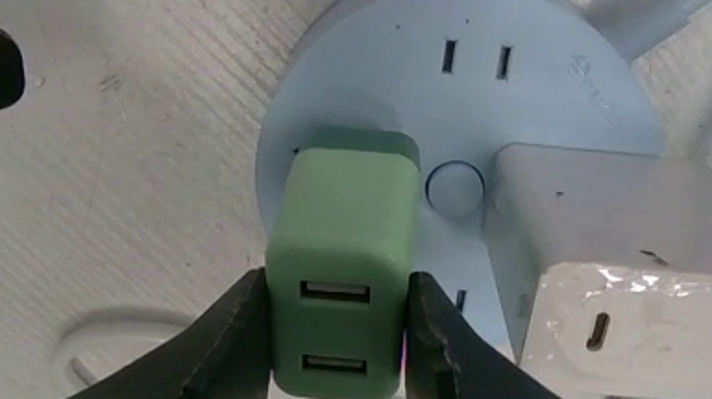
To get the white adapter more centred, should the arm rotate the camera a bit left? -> no
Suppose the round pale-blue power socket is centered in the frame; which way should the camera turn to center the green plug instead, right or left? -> left
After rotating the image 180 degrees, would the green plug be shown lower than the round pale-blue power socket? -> no
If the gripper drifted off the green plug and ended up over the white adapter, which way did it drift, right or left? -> right
